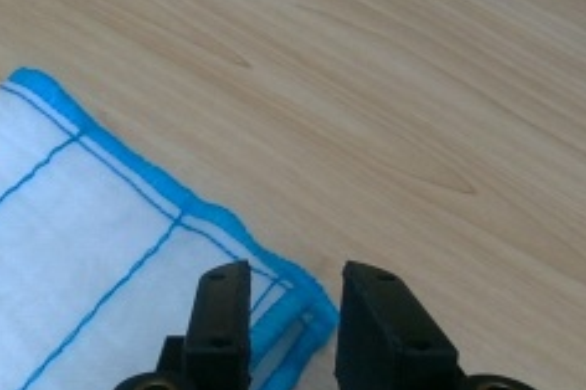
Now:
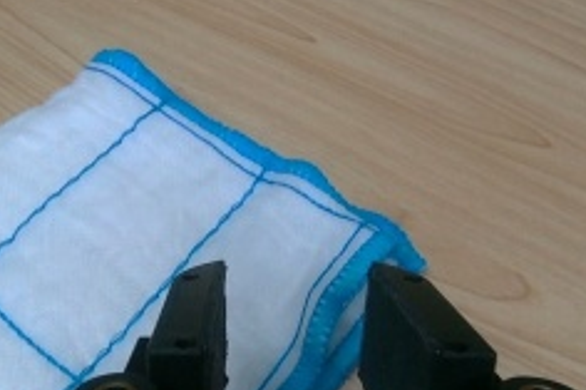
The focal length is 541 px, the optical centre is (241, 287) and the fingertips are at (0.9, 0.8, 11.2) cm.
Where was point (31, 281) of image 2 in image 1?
out of view
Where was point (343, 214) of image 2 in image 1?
[258, 268]
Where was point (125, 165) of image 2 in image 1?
[35, 202]
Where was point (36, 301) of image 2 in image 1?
out of view
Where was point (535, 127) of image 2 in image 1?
[461, 173]
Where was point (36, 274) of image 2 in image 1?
out of view
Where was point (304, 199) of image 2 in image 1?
[218, 250]
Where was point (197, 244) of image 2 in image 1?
[106, 294]
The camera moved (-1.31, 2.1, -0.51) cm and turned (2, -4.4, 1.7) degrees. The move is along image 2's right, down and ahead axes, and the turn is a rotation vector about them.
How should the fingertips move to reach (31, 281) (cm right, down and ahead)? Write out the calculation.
Same point in image 1: out of view, so can't triangulate
Depth ≈ 15.5 cm
Right of the camera = (x − centre x) × depth / focal length = (31 − 241) × 15.5 / 541 = -6.0 cm
Down from the camera = (y − centre y) × depth / focal length = (281 − 287) × 15.5 / 541 = -0.2 cm
Offset = (right, down, depth) − fingertips = (-6.0, -0.2, 15.5) − (0.9, 0.8, 11.2) = (-6.9, -1.0, 4.3) cm
Between the fingers? no
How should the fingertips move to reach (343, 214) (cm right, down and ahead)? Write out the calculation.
Same point in image 1: (258, 268)
Lens distortion: small
With the camera's turn undone = (258, 268) rotated by (-2, 4.4, -1.7) degrees = (299, 286)
Shift in y = 286 − 214 = 72 px
Pixels from centre = 286 − 287 = -1 px
Depth = (focal length × move down − pixels from centre × move ahead) / shift = (541 × 2.1 − (-1) × (-0.51)) / 72 = (1136.1 − 0.51) / 72 = 1135.59 / 72 = 15.8 cm
Right of the camera = (x − centre x) × depth / focal length = (343 − 241) × 15.8 / 541 = 3.0 cm
Down from the camera = (y − centre y) × depth / focal length = (214 − 287) × 15.8 / 541 = -2.1 cm
Offset = (right, down, depth) − fingertips = (3.0, -2.1, 15.8) − (0.9, 0.8, 11.2) = (2.1, -2.9, 4.6) cm
Between the fingers? no
